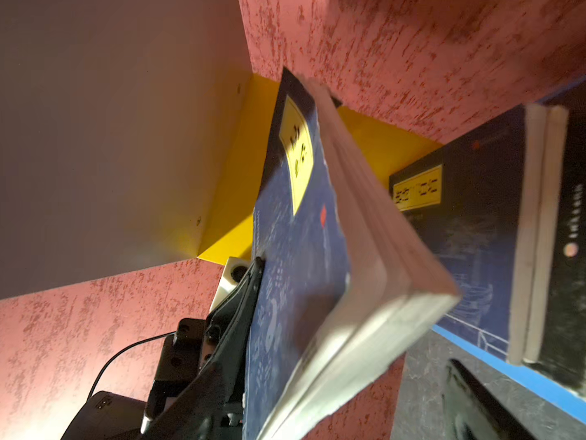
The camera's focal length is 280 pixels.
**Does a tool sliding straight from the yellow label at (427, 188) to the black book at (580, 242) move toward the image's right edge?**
yes

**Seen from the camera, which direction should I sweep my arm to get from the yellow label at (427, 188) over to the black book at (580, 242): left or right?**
right

